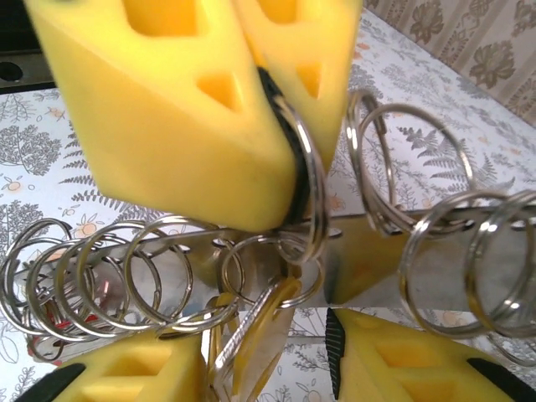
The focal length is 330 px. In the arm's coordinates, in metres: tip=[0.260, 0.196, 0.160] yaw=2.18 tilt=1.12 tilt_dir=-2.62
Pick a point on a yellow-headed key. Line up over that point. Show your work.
Yellow-headed key: at (263, 322)
Where the gripper would land: (274, 325)
Error right in the picture ≈ -0.005 m
Error up in the picture ≈ -0.003 m
Picture right, in the arm's axes = (cos(yaw), sin(yaw)) = (cos(2.18), sin(2.18)) = (-0.572, 0.820)
Picture up, in the arm's axes = (-sin(yaw), cos(yaw)) = (-0.820, -0.572)
Move = error right × picture right + error up × picture up = -0.005 × (-0.572, 0.820) + (-0.003) × (-0.820, -0.572) = (0.005, -0.002) m
Target = tip + move = (0.260, 0.196) + (0.005, -0.002) = (0.265, 0.194) m
Distance to move = √(0.005² + (-0.002)²) = 0.005 m
Lined up before moving (within 0.02 m)? 0.005 < 0.02, so yes
